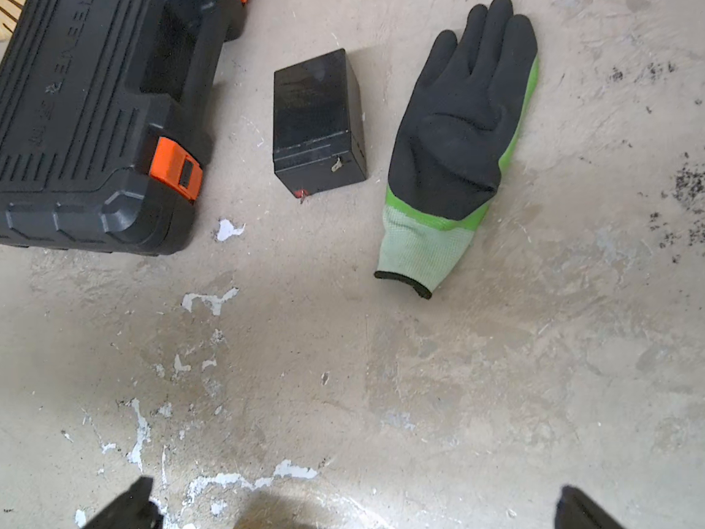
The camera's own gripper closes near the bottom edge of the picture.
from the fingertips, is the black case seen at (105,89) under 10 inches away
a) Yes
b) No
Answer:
b)
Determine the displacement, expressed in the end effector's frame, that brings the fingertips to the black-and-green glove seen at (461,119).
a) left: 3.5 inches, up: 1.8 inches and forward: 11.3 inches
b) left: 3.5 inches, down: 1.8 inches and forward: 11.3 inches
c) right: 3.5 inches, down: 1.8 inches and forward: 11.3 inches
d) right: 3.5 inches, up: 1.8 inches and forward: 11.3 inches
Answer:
d)
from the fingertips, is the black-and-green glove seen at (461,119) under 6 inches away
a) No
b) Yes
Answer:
a)
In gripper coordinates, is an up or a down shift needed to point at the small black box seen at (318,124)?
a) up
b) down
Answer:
a)
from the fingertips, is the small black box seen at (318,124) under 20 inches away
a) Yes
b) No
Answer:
a)
